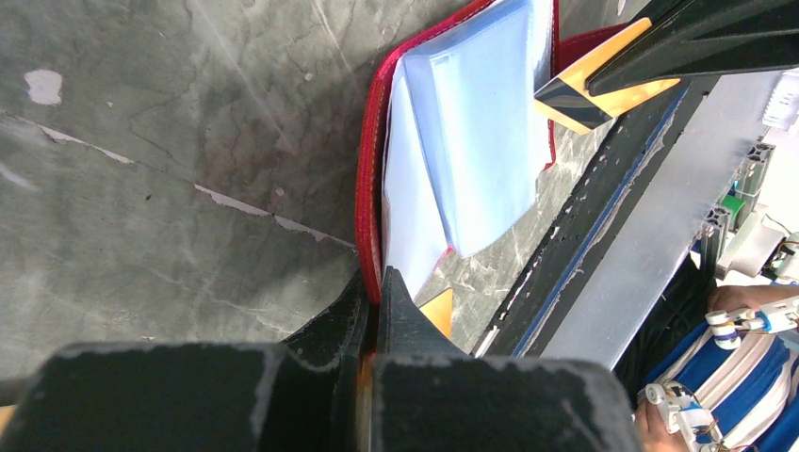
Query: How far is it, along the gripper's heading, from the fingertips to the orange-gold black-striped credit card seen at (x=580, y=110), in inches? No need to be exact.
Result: The orange-gold black-striped credit card seen at (x=580, y=110) is 3 inches ahead.
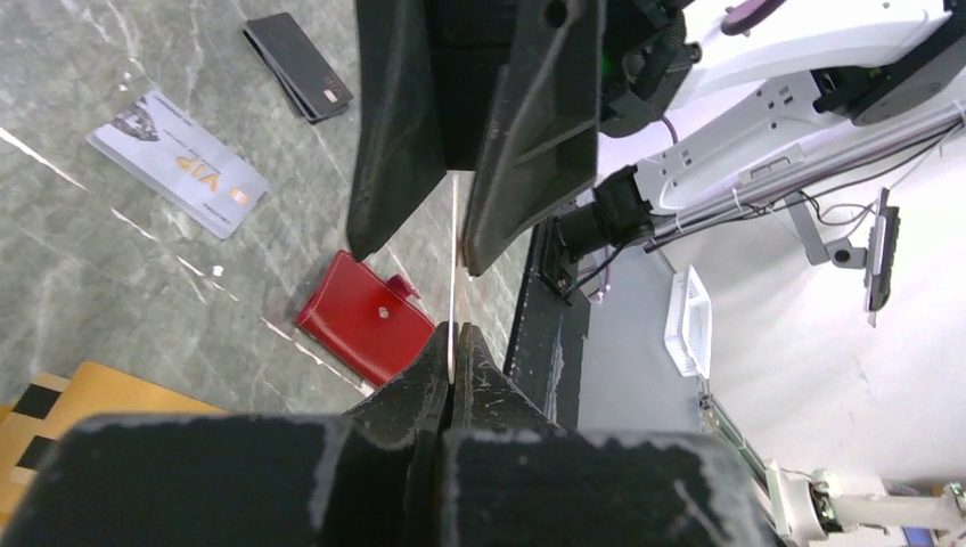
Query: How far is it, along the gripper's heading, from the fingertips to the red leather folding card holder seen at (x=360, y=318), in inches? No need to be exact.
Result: The red leather folding card holder seen at (x=360, y=318) is 5 inches ahead.
